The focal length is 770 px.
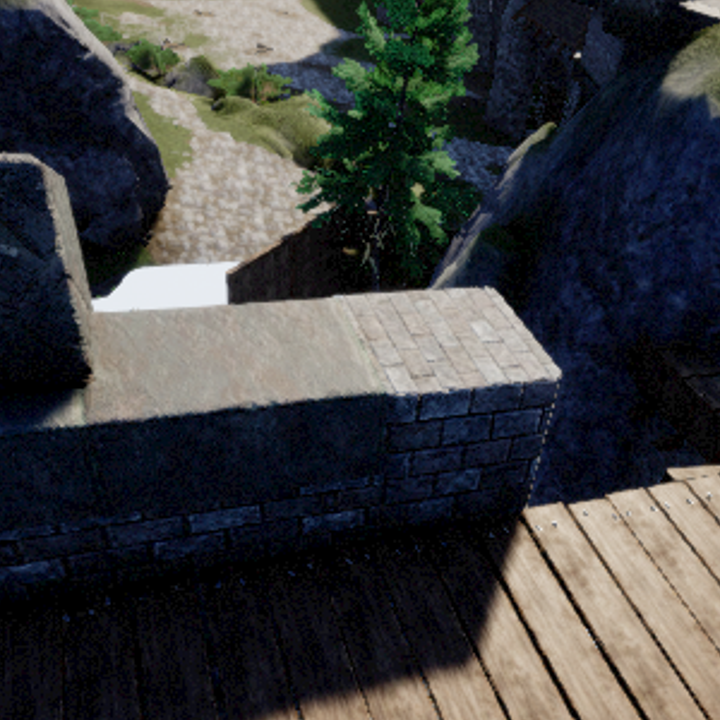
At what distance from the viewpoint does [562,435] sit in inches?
637

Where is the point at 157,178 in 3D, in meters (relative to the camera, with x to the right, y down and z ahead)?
(-5.67, -4.91, 25.10)

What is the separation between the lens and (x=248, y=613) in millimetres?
3862

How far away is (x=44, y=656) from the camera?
11.9 feet

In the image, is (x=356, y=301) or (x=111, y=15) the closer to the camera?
(x=356, y=301)

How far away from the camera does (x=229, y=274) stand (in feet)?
71.6

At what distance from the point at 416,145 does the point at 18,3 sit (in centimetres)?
980

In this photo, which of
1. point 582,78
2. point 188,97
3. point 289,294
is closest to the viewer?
point 582,78

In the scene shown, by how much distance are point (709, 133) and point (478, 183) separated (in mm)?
22239

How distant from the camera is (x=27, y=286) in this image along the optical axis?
11.2 feet

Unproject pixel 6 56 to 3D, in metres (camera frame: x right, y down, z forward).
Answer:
(-7.60, -6.35, 20.17)

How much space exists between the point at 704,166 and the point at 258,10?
47036mm

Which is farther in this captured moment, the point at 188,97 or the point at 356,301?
the point at 188,97

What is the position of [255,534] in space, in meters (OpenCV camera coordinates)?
(-0.54, 0.94, 4.08)

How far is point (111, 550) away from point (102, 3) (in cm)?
5371

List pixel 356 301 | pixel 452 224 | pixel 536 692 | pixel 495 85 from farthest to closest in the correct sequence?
pixel 495 85, pixel 452 224, pixel 356 301, pixel 536 692

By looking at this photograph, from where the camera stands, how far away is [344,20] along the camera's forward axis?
58.0 meters

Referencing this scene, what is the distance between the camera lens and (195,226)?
85.9 ft

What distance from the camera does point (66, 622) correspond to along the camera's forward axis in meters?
3.79

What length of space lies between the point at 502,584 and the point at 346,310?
1.77 m

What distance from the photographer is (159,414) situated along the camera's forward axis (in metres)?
3.57

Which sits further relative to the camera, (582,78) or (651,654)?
(582,78)

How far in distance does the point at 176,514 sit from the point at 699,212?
1313cm
